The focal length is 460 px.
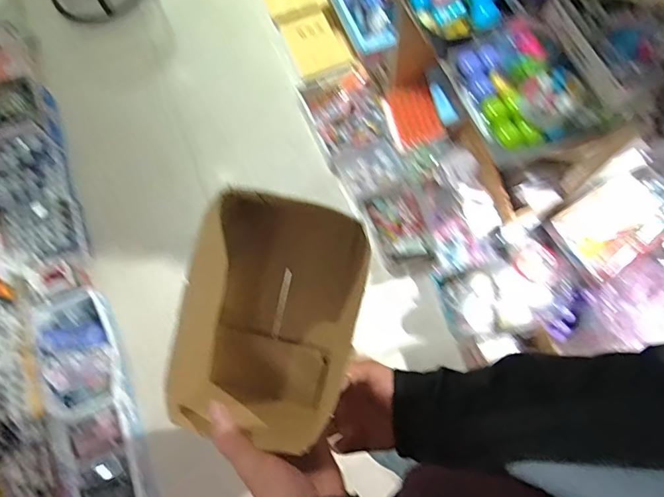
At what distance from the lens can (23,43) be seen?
1671 millimetres

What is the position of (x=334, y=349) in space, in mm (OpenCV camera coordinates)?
(3, 93, 427)

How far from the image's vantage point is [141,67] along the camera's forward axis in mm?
1654

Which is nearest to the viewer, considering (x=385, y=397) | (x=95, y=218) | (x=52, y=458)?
(x=385, y=397)

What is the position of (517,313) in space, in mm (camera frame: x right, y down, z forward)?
(483, 170, 1207)

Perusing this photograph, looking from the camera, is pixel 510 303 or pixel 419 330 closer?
pixel 510 303

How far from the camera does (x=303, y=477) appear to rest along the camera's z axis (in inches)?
13.65

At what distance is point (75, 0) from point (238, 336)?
1878 millimetres

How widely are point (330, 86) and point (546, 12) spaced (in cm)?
80.5

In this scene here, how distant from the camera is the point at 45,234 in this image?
1.36m

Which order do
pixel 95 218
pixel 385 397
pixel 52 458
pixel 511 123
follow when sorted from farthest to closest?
pixel 95 218, pixel 52 458, pixel 511 123, pixel 385 397

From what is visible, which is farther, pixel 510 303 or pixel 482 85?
pixel 510 303

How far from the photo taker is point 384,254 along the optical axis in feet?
4.62

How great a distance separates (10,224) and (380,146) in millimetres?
1116

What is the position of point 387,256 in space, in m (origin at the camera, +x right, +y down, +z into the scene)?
(0.170, 0.025, 1.407)

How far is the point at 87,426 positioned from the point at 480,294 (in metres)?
1.07

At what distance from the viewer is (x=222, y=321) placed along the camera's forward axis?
430mm

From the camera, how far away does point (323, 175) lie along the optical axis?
157.3 cm

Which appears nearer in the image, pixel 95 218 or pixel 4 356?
pixel 4 356

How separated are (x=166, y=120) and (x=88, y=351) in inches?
31.65

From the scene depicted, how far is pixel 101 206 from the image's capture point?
1684 millimetres

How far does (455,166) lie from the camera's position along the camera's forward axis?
1.17m

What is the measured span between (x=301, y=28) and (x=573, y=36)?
1.05 meters
